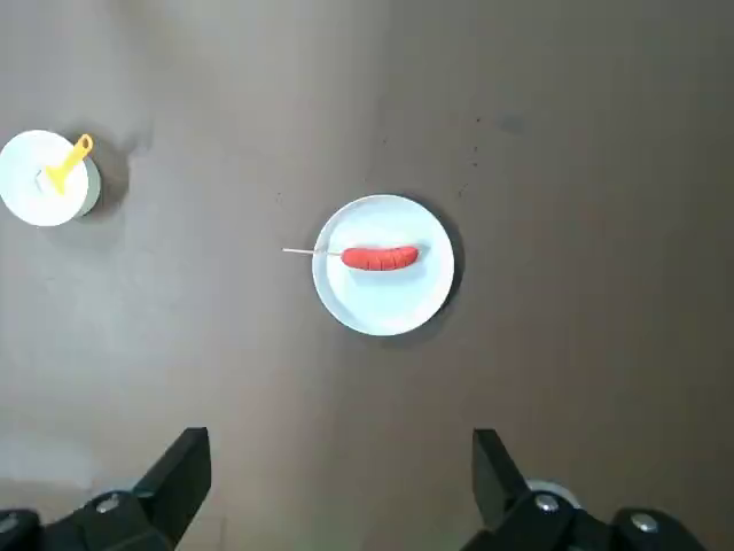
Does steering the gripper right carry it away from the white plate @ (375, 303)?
no
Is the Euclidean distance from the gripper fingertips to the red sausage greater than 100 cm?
no
